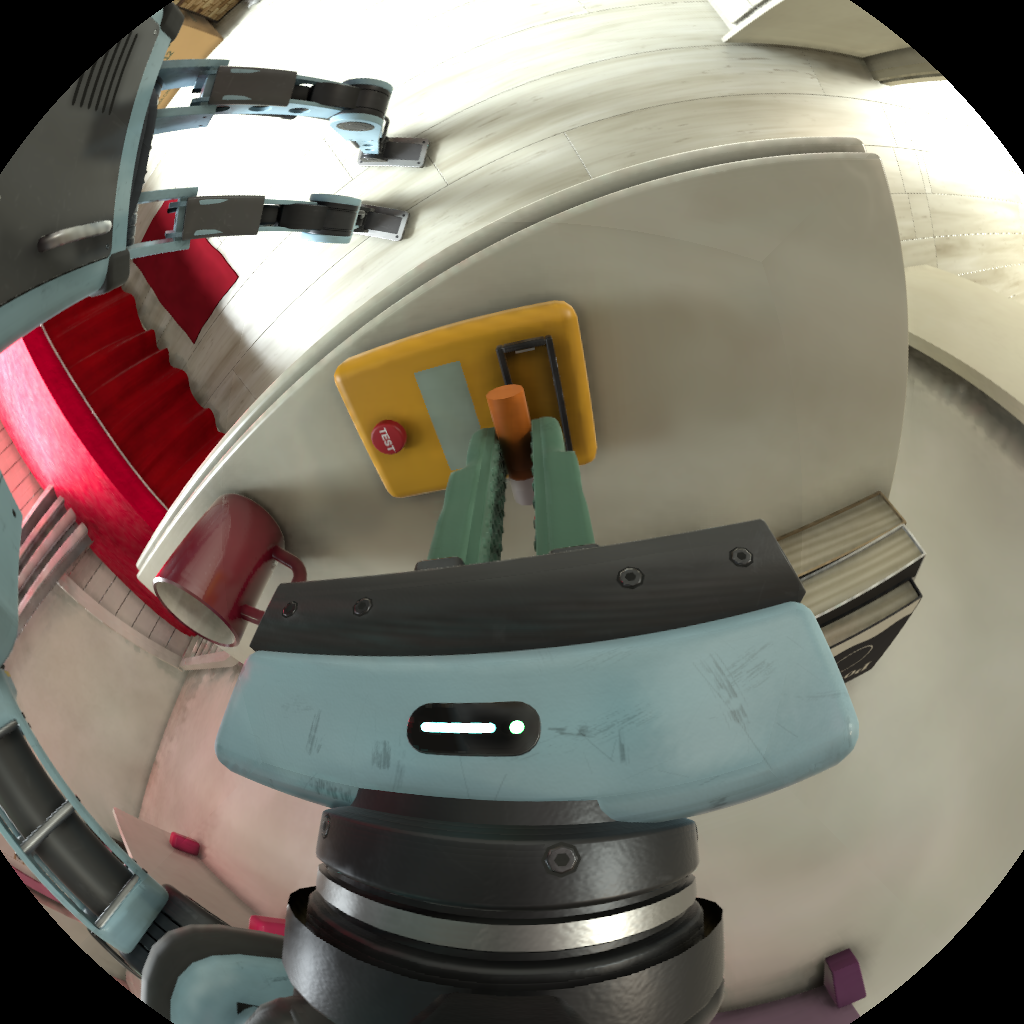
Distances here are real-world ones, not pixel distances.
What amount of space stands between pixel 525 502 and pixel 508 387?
4.9cm

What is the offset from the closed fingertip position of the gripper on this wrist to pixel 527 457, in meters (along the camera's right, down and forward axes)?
(0.003, 0.007, -0.008)

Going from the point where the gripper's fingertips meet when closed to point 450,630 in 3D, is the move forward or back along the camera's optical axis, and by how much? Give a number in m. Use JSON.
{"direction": "back", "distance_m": 0.091}

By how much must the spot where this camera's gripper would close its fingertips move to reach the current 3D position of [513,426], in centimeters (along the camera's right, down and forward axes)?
(-0.2, -0.3, -1.7)

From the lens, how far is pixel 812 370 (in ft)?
0.527

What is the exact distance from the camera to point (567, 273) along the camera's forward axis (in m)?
0.146

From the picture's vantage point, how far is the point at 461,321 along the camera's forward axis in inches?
5.94

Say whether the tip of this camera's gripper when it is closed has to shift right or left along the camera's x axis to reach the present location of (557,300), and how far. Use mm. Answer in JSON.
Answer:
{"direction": "right", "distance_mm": 19}

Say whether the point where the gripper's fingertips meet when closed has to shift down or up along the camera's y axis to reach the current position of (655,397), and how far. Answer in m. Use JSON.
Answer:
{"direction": "up", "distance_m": 0.034}

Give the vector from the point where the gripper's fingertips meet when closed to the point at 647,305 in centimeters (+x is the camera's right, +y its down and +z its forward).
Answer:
(6.3, -7.3, 0.3)

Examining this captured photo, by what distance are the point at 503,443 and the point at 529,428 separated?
0.038ft

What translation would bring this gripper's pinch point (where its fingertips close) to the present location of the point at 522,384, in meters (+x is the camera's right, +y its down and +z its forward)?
(0.002, -0.029, 0.008)

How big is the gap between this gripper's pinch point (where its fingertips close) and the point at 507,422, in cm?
1.9

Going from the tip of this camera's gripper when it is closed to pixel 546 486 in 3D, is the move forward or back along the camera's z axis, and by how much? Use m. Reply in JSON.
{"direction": "back", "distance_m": 0.045}

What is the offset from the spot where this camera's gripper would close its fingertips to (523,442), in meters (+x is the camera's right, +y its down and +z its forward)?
(0.002, 0.002, -0.012)

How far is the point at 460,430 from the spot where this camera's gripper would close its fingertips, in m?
0.038

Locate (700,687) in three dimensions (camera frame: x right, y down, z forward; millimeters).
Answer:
(25, 23, 41)

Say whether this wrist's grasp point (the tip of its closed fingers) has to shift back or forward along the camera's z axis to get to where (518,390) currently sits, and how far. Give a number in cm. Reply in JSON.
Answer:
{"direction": "back", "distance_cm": 2.1}

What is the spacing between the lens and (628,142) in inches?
23.49
